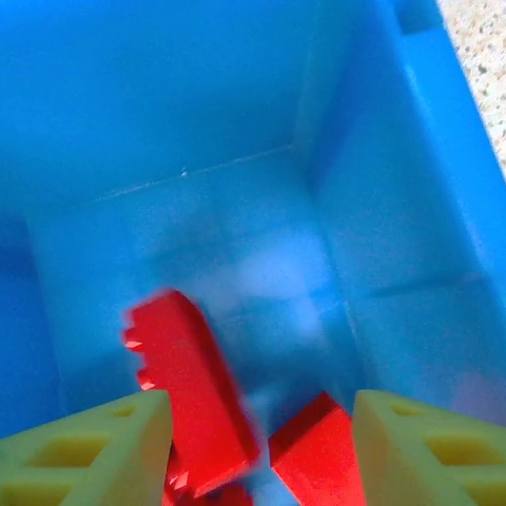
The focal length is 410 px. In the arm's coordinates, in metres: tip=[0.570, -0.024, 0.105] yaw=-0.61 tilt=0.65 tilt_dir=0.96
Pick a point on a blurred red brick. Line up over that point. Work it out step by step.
Blurred red brick: at (191, 391)
Where the gripper would land: (260, 375)
Gap right in the picture ≈ -0.024 m
Gap up in the picture ≈ -0.001 m
Picture right, in the arm's axes = (cos(yaw), sin(yaw)) = (cos(-0.61), sin(-0.61)) = (0.820, -0.573)
Picture up, in the arm's axes = (-sin(yaw), cos(yaw)) = (0.573, 0.820)
Move = gap right × picture right + gap up × picture up = -0.024 × (0.820, -0.573) + (-0.001) × (0.573, 0.820) = (-0.020, 0.013) m
New position = tip + move = (0.570, -0.024) + (-0.020, 0.013) = (0.550, -0.011) m
Distance to move = √((-0.020)² + 0.013²) = 0.024 m
Lined up before moving (within 0.02 m)? 0.024 ≥ 0.02, so no
